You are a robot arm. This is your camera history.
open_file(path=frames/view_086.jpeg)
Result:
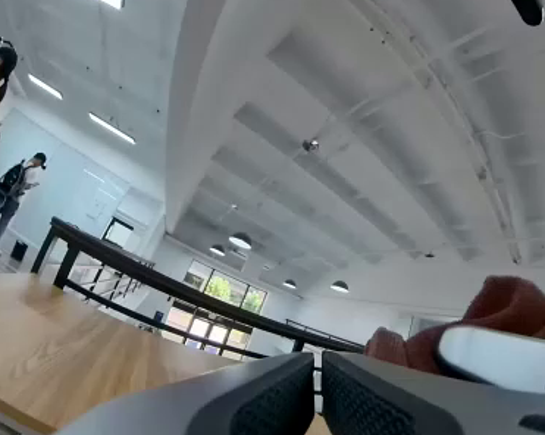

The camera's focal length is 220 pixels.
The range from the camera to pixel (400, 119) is 2.55 m.
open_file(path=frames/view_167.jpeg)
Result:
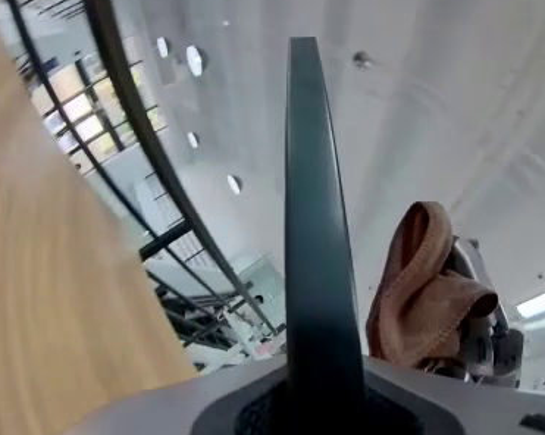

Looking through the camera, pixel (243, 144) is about 6.32 m away.
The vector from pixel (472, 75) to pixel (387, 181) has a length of 2.03 m.
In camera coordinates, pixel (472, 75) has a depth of 1.55 m.
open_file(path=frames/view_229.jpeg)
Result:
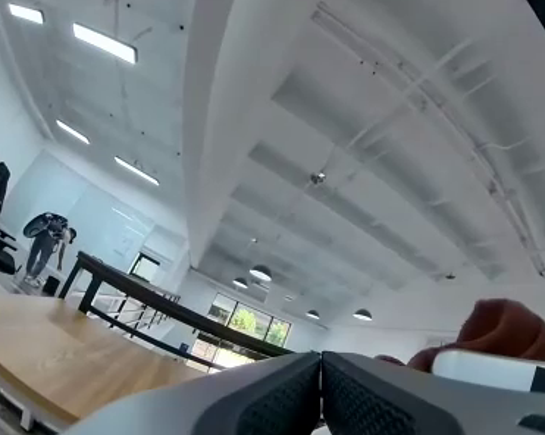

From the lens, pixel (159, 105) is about 4.00 m away.
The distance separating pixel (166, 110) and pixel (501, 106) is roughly 5.10 m.
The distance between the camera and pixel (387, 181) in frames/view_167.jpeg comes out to 3.35 m.
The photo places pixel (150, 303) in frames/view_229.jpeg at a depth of 1.21 m.
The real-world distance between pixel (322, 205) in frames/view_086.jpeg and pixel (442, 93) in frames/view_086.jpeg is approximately 3.43 m.
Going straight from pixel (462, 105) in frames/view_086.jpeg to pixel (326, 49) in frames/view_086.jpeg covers 1.69 m.
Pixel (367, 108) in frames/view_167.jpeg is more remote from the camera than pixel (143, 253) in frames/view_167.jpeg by 1.94 m.
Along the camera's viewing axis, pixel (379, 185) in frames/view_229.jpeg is 3.42 m out.
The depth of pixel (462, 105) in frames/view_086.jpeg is 1.87 m.
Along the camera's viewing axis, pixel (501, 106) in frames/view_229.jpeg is 1.51 m out.
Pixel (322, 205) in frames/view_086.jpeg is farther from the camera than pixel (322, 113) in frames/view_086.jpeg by 1.88 m.
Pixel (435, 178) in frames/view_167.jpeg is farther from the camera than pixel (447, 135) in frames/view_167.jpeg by 0.39 m.
